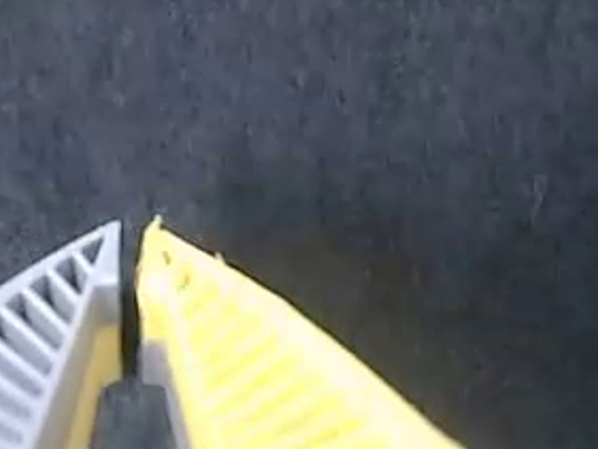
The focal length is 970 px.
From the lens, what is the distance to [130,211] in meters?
0.147

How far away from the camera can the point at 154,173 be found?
0.481ft

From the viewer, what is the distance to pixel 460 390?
144 millimetres

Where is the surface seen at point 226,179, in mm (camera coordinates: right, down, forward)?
(-11, -7, 146)

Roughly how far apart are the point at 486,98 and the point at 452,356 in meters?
0.037

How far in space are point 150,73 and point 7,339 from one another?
0.055 meters

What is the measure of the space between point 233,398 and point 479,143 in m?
0.062

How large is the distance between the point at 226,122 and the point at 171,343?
47 millimetres

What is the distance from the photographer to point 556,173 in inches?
5.66

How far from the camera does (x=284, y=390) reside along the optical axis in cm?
10.1

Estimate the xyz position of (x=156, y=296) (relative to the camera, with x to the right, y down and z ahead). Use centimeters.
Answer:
(-1.7, 0.9, 11.6)

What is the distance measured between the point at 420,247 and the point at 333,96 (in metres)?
0.025

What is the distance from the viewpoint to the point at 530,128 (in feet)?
0.473

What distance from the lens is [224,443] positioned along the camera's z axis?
95 millimetres

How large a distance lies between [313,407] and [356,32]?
6.7 cm

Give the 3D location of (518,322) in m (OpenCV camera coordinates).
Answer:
(0.030, 0.013, 0.144)

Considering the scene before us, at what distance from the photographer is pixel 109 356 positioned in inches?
4.72

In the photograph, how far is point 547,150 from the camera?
0.472 feet
